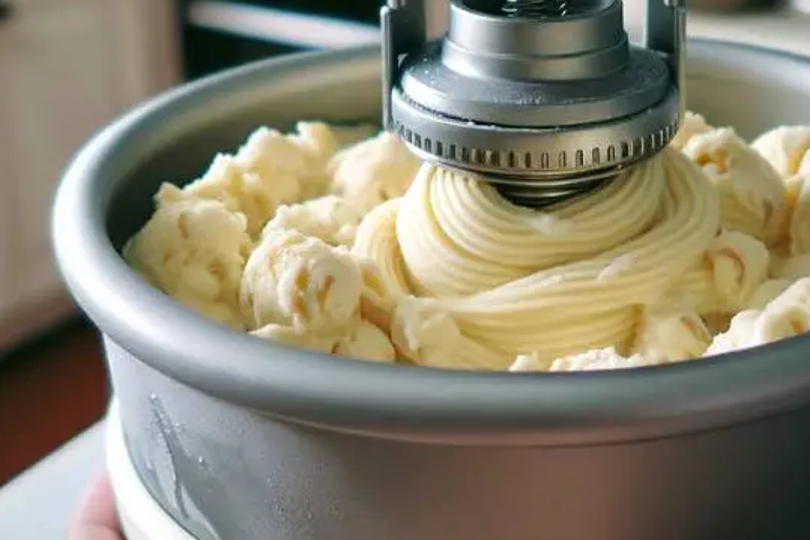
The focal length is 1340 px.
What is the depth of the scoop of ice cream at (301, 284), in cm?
44.6
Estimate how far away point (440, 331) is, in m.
0.460
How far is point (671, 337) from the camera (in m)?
0.466
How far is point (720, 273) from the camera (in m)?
0.492
